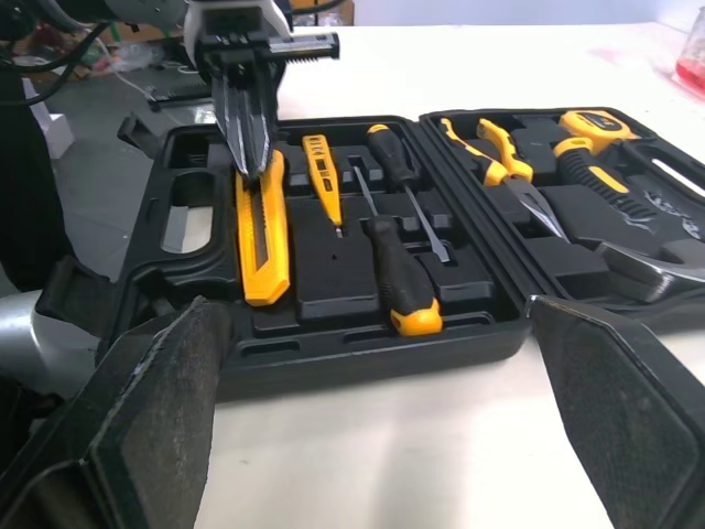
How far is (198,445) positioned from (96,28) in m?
0.40

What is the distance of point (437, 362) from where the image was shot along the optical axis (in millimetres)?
189

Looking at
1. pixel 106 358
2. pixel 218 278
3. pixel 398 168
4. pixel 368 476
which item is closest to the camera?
pixel 106 358

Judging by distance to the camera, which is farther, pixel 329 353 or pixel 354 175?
pixel 354 175

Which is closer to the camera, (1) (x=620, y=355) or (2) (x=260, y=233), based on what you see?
(1) (x=620, y=355)

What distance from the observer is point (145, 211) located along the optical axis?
236 mm

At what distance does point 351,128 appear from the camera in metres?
0.33

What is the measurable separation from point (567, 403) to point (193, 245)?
211mm

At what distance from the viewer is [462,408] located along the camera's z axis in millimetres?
180

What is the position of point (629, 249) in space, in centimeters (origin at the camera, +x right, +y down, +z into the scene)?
(15.6, -1.0, 24.0)

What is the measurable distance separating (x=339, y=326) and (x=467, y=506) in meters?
0.09

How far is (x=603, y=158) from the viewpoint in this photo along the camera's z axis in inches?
12.80

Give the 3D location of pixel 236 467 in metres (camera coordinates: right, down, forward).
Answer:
(-0.043, 0.075, 0.160)

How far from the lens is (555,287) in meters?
0.20

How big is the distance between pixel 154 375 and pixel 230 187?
0.700 ft

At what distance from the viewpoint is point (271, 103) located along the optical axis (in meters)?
0.24

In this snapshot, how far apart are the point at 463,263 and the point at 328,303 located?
75 millimetres

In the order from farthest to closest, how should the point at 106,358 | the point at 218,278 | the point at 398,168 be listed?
the point at 398,168 > the point at 218,278 > the point at 106,358

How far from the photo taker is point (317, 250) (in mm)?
225

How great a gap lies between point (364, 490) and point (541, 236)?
17.5cm

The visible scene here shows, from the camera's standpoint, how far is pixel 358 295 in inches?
8.01

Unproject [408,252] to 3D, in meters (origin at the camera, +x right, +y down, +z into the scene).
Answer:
(0.029, -0.007, 0.221)
